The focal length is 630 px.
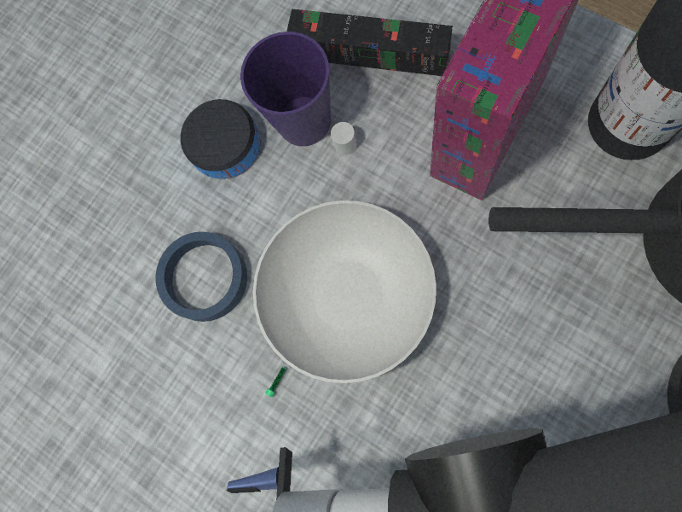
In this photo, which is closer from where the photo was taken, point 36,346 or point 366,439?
point 366,439

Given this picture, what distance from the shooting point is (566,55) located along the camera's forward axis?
0.707 metres

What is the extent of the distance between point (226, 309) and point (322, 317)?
0.338 ft

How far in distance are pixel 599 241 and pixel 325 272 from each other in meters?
0.291

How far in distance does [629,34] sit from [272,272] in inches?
18.76

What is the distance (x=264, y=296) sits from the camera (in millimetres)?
654

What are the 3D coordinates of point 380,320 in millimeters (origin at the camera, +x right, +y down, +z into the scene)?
(42, 68, 665)

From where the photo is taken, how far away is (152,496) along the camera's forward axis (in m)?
0.658

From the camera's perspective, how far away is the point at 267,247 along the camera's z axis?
0.648 meters

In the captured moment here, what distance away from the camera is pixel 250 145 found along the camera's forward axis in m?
0.693

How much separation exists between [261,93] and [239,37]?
5.30 inches

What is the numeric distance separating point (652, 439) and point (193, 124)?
21.38 inches

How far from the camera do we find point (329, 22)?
69.7 cm

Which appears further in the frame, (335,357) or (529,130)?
(529,130)

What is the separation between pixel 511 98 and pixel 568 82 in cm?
26.4

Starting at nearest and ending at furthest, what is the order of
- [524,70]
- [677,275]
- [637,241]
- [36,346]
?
[524,70], [677,275], [637,241], [36,346]

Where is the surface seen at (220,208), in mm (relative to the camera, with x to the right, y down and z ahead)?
(-137, -54, 716)

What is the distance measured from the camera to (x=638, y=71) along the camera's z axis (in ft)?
1.783

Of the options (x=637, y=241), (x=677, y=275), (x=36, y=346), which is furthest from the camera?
(x=36, y=346)

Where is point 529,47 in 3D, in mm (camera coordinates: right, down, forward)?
(145, -161, 486)

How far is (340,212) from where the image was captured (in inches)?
26.11

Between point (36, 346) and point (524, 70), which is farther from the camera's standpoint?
point (36, 346)

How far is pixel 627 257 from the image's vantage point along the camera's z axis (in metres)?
0.654
